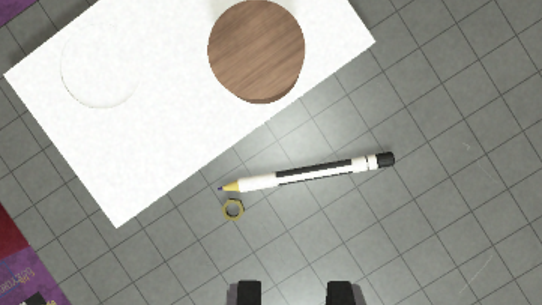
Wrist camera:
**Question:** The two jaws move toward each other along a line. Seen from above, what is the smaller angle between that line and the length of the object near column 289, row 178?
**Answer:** 11 deg

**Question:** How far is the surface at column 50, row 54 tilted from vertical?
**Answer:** 90 deg

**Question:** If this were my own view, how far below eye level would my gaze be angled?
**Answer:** 87 deg

